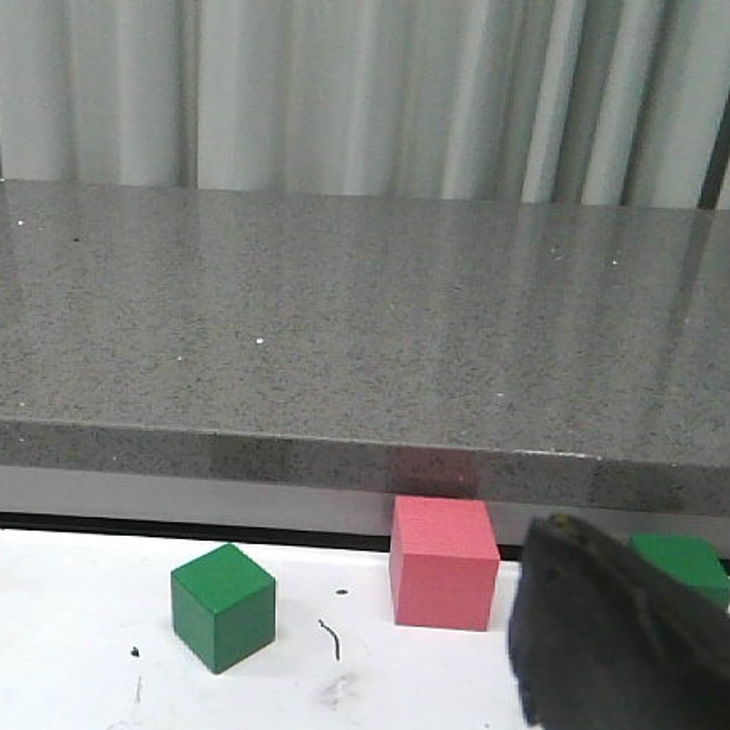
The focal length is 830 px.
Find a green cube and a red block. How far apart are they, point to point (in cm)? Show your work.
Green cube: at (223, 592), depth ≈ 50.1 cm
Red block: at (445, 556), depth ≈ 51.7 cm
Difference in the image plane ≈ 13.8 cm
Depth difference = 51.7 - 50.1 = 1.6 cm
Total distance = √(difference in the image plane² + depth difference²) = √(13.8² + 1.6²) = 13.9 cm
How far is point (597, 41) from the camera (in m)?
1.052
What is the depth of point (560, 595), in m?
0.091
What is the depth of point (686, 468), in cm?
55.4
